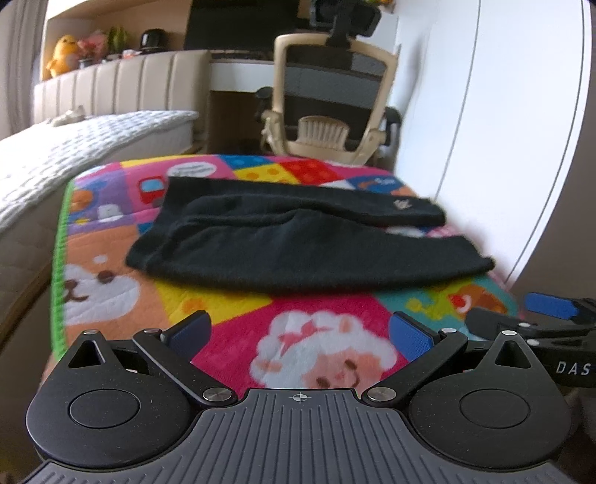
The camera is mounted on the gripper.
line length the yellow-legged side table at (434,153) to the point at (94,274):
Not visible.
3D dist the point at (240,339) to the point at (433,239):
31.1 centimeters.
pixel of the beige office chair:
(328,101)
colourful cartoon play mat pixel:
(320,350)
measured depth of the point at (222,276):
25.5 centimeters.
